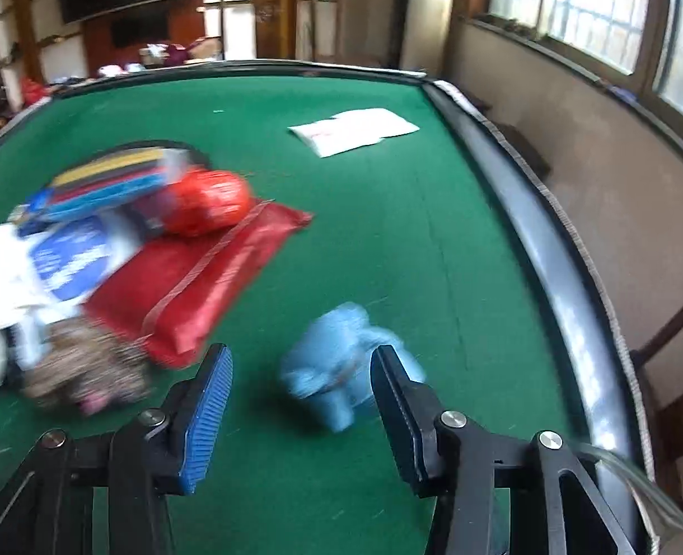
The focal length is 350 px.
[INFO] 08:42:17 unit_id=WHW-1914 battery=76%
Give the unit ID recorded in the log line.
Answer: WHW-1914
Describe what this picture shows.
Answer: A two-fingered gripper is over a table in a room with windows, with a crumpled blue item between its fingers and a pile of assorted packets and other things to the left.
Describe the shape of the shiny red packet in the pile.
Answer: It is flat and roughly rectangular.
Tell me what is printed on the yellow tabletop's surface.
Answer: The tabletop is green, not yellow, and no print is visible on its surface.
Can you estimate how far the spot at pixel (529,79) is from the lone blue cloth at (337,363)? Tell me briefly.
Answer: About 1616 millimeters apart.
